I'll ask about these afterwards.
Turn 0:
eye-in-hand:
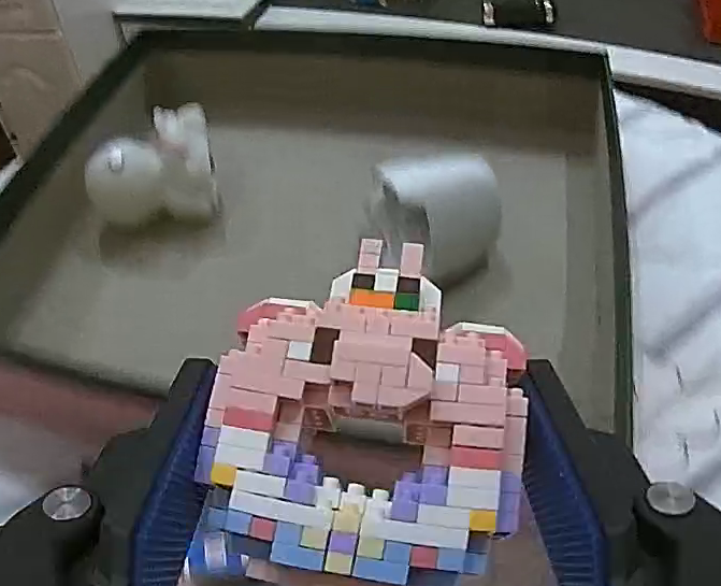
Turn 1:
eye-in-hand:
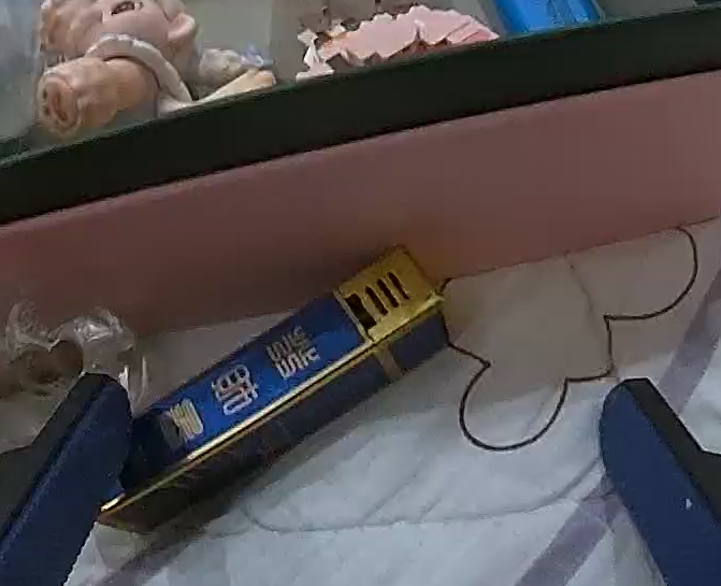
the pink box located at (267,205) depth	4 in
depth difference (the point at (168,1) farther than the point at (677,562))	3 in
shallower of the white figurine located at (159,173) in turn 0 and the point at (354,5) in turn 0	the white figurine located at (159,173) in turn 0
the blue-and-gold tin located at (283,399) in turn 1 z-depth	5 in
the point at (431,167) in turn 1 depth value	4 in
